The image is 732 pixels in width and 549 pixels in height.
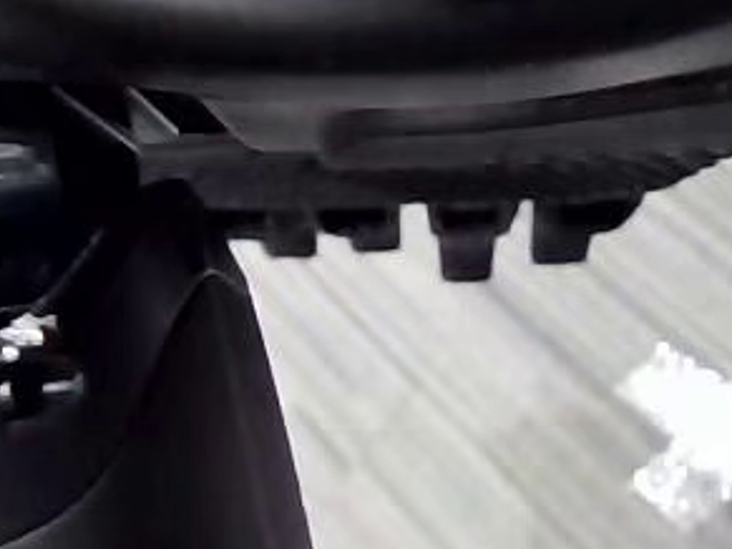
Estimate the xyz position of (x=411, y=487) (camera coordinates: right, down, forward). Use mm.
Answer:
(40, 190, 667)

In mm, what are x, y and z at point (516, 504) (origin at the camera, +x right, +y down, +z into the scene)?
(125, 192, 626)

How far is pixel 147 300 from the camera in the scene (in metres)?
0.062

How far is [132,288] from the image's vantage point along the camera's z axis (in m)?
0.061

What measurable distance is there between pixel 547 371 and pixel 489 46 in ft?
1.979

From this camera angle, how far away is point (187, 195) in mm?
72

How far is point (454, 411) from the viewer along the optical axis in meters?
0.661

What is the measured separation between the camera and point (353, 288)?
71.8cm

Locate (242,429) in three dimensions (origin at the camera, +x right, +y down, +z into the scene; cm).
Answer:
(-1.2, 1.5, 7.3)

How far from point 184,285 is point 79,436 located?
0.018 m

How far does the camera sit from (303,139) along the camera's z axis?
2.68 inches

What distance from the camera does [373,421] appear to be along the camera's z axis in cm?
69.2

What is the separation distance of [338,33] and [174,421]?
0.111 ft

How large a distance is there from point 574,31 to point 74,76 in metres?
0.036

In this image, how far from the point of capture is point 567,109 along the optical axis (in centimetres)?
6.7

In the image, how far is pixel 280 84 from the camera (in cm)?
5.8

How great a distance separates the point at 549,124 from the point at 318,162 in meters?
0.022
